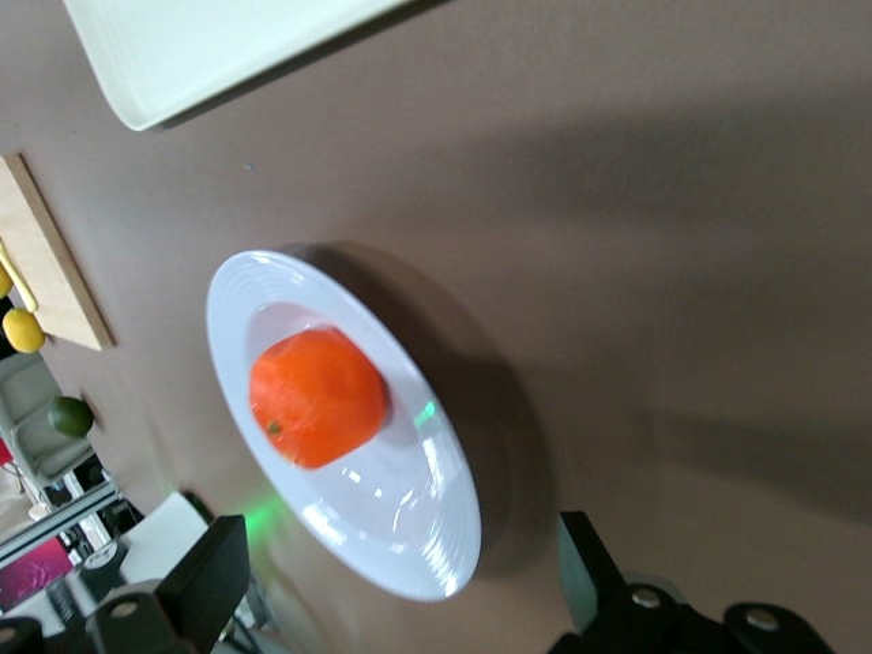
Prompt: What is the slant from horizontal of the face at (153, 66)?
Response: about 3 deg

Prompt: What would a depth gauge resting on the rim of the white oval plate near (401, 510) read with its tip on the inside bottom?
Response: about 22 mm

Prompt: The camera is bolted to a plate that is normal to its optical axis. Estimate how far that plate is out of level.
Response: about 49 deg

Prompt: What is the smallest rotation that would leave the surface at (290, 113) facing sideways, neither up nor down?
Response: about 90 deg

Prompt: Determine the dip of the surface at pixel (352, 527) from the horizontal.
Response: about 18 deg

